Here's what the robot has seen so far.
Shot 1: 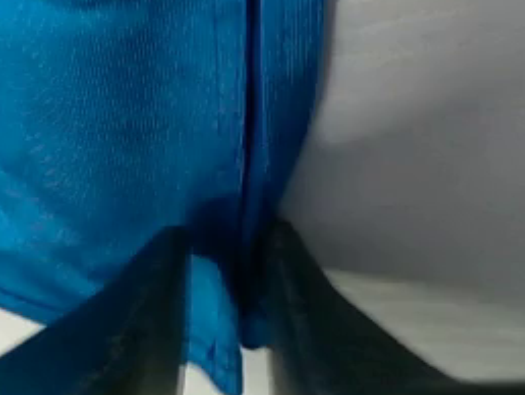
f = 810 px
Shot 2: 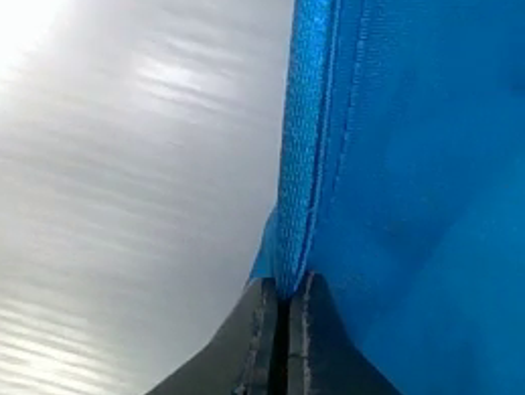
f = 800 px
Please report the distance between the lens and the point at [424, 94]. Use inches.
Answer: 8.0
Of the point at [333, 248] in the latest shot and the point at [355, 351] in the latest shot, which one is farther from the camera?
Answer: point at [333, 248] in the latest shot
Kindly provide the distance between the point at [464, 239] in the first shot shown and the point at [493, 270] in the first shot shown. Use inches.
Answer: 0.3
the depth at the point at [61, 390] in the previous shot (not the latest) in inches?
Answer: 3.0
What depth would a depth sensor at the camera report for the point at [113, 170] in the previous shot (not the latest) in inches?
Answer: 6.2
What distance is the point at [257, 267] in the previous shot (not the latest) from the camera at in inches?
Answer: 6.0
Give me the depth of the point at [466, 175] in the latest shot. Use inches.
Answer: 8.2
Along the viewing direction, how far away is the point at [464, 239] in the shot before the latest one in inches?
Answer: 5.3
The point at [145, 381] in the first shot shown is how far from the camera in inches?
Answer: 3.1
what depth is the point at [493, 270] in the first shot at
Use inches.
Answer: 5.3
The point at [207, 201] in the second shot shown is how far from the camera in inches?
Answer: 8.5
